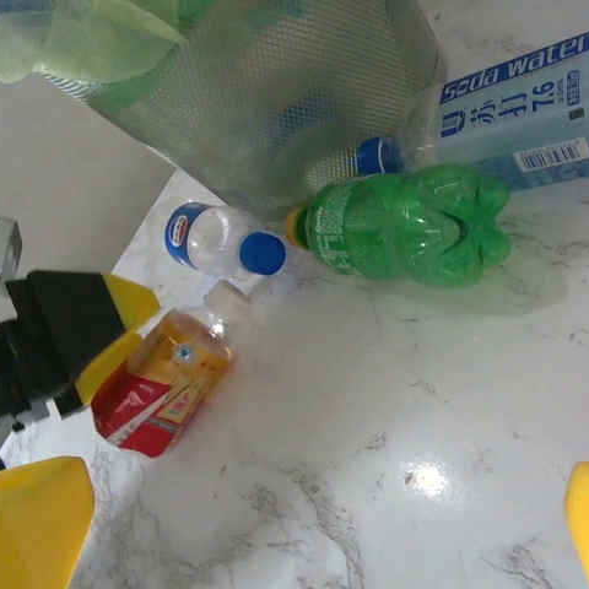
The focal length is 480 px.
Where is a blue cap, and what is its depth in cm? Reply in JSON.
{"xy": [261, 252], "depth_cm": 34.4}
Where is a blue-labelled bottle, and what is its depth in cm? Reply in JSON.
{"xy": [567, 111], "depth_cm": 21.0}
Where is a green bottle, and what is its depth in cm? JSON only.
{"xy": [422, 226], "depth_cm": 22.6}
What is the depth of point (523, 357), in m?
0.226
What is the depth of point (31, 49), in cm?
23.9
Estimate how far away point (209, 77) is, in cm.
26.3
